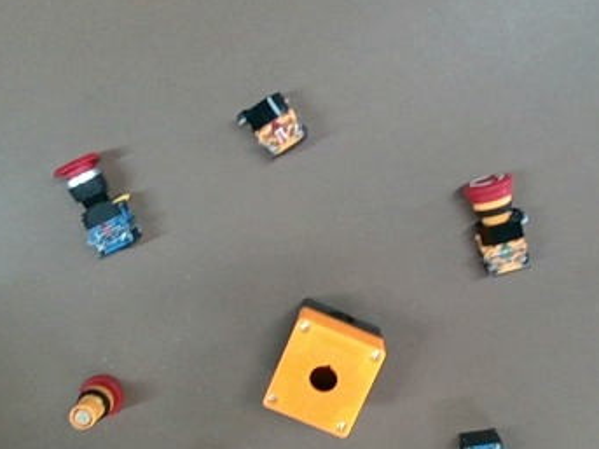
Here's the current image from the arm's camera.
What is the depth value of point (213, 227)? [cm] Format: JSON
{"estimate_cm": 56.5}
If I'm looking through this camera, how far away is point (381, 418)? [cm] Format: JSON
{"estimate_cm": 57.9}
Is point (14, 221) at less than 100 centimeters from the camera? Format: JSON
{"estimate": true}
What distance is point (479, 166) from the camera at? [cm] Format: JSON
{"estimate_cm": 54.2}
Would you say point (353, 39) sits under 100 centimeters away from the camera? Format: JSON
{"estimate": true}
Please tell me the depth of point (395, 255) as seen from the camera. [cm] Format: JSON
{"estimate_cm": 55.7}
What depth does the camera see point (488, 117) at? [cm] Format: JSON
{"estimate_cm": 53.6}
